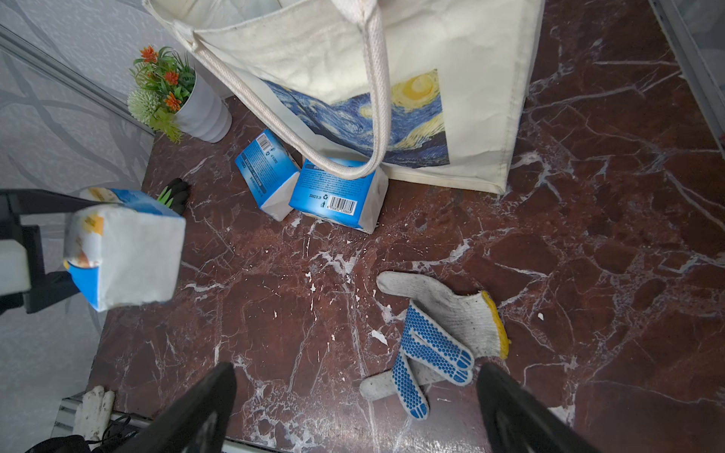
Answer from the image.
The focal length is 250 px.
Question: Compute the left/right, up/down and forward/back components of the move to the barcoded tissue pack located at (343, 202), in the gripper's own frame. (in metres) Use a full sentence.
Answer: Move 0.018 metres to the left, 0.046 metres down and 0.282 metres forward.

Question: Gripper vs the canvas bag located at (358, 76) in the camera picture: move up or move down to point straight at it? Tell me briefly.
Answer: Up, toward the canvas bag.

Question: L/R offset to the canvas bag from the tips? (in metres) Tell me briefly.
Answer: Just about 0.002 metres to the right.

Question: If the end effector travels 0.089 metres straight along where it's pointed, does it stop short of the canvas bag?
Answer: Yes.

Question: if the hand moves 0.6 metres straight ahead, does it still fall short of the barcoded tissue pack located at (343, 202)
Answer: No.

